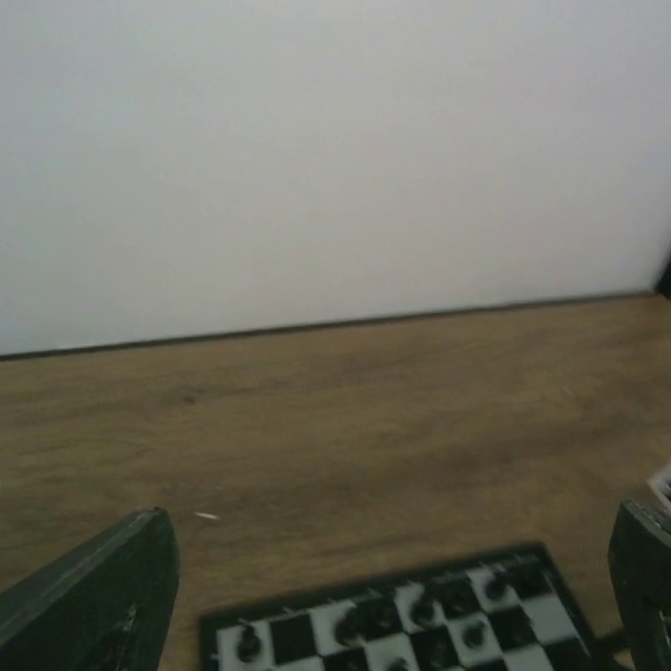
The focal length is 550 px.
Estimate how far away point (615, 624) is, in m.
0.44
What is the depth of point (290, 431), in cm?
55.1
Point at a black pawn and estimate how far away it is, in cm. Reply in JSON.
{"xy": [250, 643], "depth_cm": 37.1}
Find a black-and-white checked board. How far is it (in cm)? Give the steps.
Location: (502, 611)
Edges: (236, 607), (576, 607)
Size in pixels = 576 - 236 = 340 px
True size ≈ 26.0 cm
Depth = focal length · true size / size in pixels = 550 · 26.0 / 340 = 42.1 cm
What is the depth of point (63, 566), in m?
0.07
